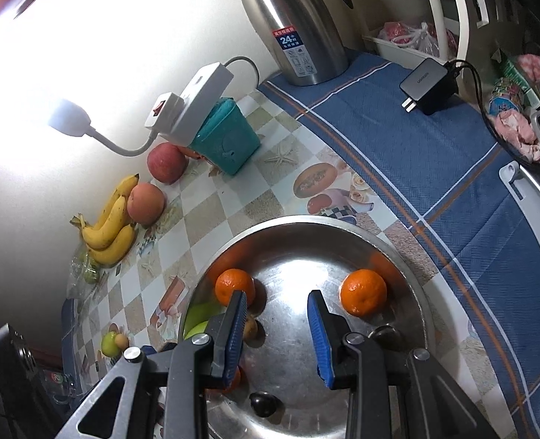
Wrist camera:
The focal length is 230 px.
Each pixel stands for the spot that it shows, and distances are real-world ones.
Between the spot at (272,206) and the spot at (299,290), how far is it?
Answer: Somewhere around 103 millimetres.
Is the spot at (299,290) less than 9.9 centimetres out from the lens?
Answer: No
